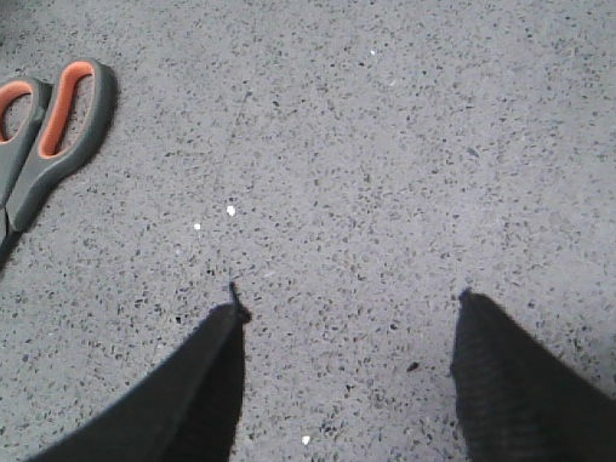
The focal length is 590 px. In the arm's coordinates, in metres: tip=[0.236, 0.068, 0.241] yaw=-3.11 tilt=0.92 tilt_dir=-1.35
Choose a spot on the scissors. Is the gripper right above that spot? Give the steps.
Scissors: at (30, 163)
Where the gripper would land: (437, 433)
Offset right in the picture ≈ -0.196 m
Offset up in the picture ≈ 0.139 m
Picture right, in the arm's axes = (cos(yaw), sin(yaw)) = (cos(-3.11), sin(-3.11)) = (-1.000, -0.032)
Picture up, in the arm's axes = (-sin(yaw), cos(yaw)) = (0.032, -1.000)
Move = offset right · picture right + offset up · picture up = -0.196 · (-1.000, -0.032) + 0.139 · (0.032, -1.000) = (0.200, -0.133) m
New position = tip + move = (0.236, 0.068) + (0.200, -0.133) = (0.436, -0.065) m
Length of the move = √(0.200² + (-0.133)²) = 0.240 m
Lined up (within 0.02 m)? 0.240 ≥ 0.02, so no
